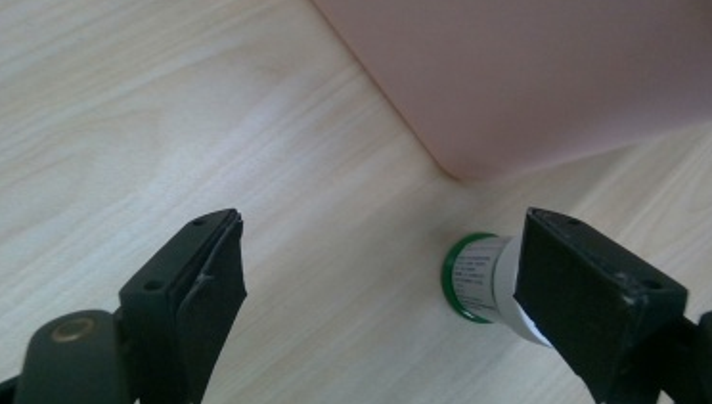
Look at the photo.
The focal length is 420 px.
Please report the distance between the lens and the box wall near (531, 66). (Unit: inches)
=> Roughly 4.5 inches.
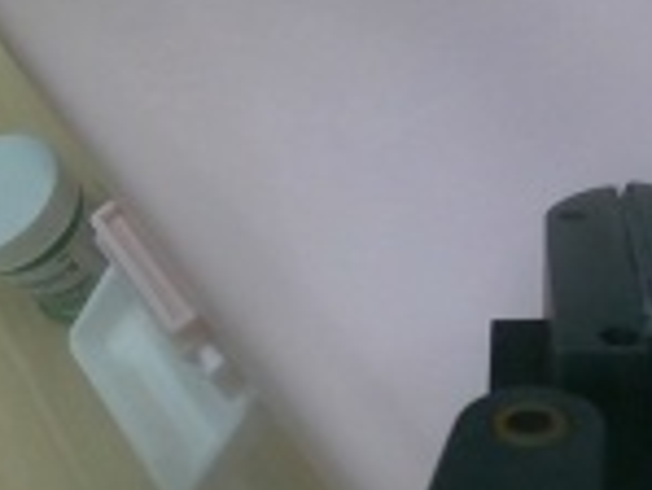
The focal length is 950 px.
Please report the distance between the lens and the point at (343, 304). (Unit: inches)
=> Roughly 4.2 inches.
